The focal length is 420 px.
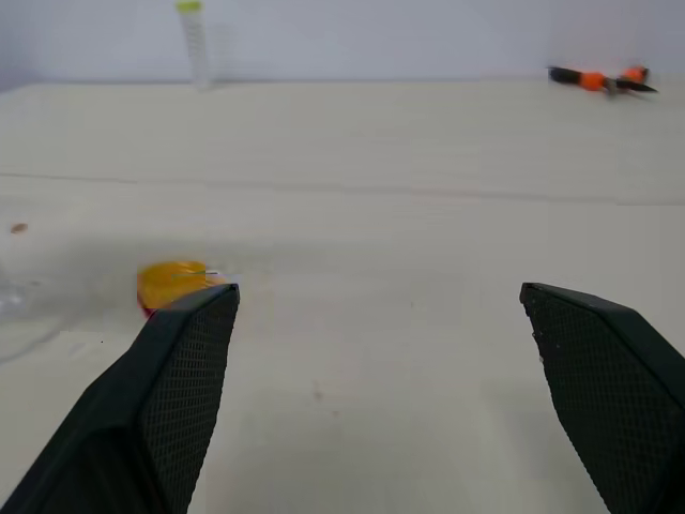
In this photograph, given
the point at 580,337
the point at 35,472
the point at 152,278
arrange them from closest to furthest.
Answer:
1. the point at 35,472
2. the point at 580,337
3. the point at 152,278

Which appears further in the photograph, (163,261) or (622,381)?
(163,261)

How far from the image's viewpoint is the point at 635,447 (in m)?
0.065

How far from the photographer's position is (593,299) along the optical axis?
0.084 metres

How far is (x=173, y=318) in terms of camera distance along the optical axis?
0.242 ft

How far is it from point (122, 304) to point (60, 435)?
0.167m

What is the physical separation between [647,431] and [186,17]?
62.6 cm

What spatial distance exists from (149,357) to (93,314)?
0.168 meters

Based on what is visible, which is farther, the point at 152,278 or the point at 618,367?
the point at 152,278

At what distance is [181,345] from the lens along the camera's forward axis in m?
0.068

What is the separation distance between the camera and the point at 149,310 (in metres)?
0.204

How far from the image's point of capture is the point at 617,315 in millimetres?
75

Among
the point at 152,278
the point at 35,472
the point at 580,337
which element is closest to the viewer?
the point at 35,472

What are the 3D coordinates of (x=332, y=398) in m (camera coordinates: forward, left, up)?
(0.145, 0.002, -0.049)

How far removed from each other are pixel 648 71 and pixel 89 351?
0.637 m

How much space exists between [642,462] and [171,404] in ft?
0.237

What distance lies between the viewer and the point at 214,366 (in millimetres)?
84

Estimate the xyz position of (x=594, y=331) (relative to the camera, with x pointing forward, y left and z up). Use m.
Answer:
(0.076, -0.046, -0.014)

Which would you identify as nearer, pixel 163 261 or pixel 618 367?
pixel 618 367

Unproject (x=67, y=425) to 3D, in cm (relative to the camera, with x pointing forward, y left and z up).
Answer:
(5.7, 3.8, -2.4)

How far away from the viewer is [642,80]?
49.7cm

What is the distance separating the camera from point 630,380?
6.6 centimetres
